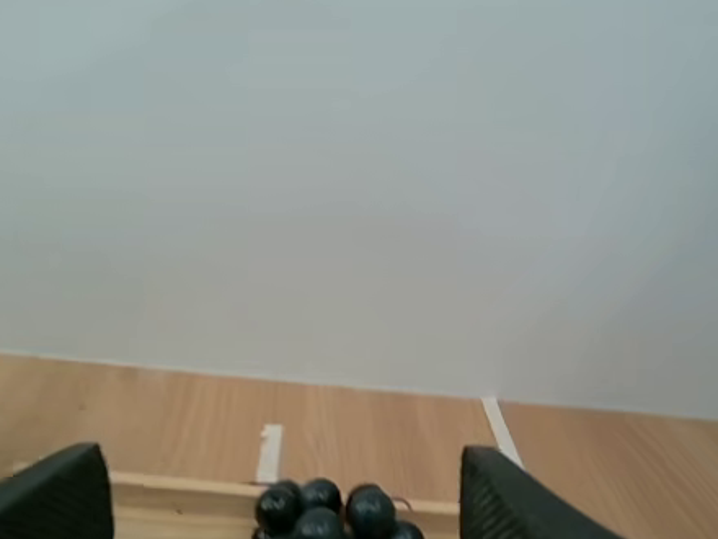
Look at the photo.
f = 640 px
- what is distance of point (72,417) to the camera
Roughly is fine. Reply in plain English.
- 41 centimeters or so.
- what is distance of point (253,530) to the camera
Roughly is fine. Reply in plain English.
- 32 centimeters or so.
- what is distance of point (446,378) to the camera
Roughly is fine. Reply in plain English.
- 49 centimeters or so.
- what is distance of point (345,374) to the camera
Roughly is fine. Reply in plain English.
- 48 centimeters or so.
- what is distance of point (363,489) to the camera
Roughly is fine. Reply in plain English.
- 29 centimeters or so.
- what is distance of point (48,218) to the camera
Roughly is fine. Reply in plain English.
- 43 centimeters or so.
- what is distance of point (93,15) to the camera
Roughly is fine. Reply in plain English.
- It's roughly 38 centimeters from the lens.
